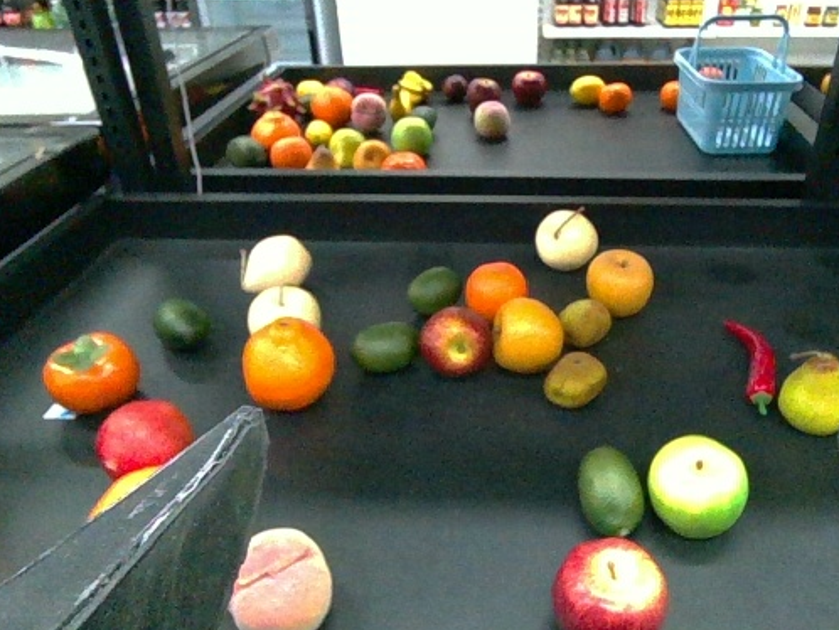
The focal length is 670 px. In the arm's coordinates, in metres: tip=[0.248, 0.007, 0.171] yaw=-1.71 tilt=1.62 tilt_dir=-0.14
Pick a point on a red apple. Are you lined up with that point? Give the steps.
Red apple: pixel (610, 600)
Where the gripper would land, going straight down: below the picture
Offset right in the picture: about 0.061 m
Offset up in the picture: about 0.233 m
Picture right, in the arm's axes = (cos(yaw), sin(yaw)) = (cos(-1.71), sin(-1.71)) = (-0.139, -0.990)
Picture up, in the arm's axes = (-sin(yaw), cos(yaw)) = (0.990, -0.139)
Move = offset right * picture right + offset up * picture up = 0.061 * (-0.139, -0.990) + 0.233 * (0.990, -0.139) = (0.222, -0.093) m
New position = tip + move = (0.248, 0.007) + (0.222, -0.093) = (0.470, -0.086) m
Distance to move = sqrt(0.222^2 + (-0.093)^2) = 0.241 m
Lined up (within 0.02 m)? 0.241 >= 0.02, so no
